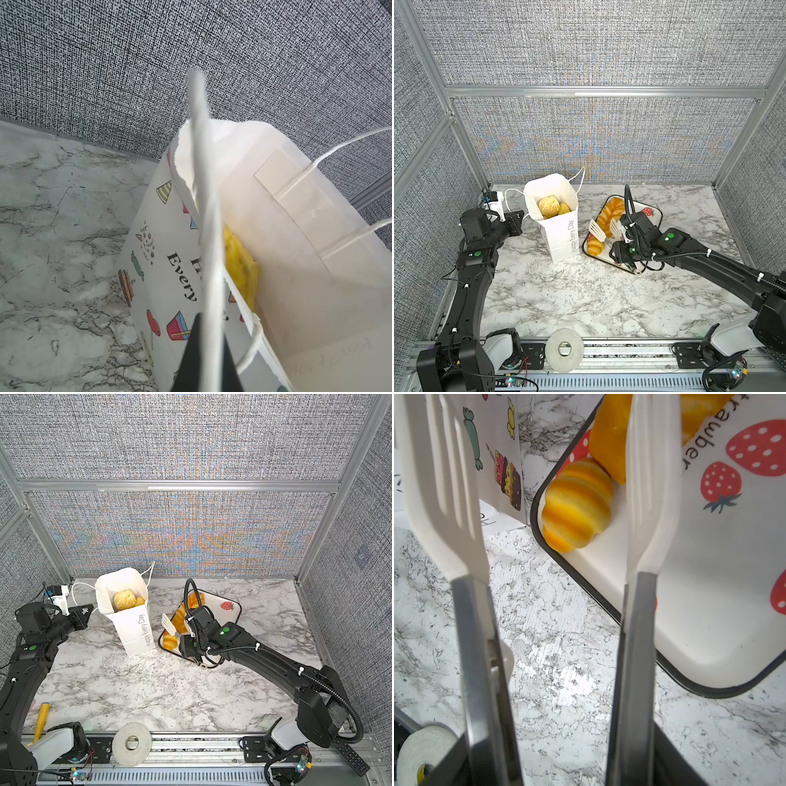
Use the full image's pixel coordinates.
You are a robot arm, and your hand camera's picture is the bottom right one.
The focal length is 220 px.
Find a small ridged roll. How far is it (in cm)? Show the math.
Position in the image: (576, 503)
Edges: (543, 534), (610, 477)
Apparent size = √((610 - 543)² + (534 - 477)²) = 88 px
Actual size ≈ 8.3 cm
Distance = focal length · actual size / apparent size = 220 · 8.3 / 88 = 20.8 cm
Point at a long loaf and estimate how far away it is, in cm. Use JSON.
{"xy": [611, 437], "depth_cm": 19.5}
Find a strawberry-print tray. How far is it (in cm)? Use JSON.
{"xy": [719, 632], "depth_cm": 19.9}
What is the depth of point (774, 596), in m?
0.187
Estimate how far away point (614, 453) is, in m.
0.196
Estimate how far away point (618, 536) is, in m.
0.232
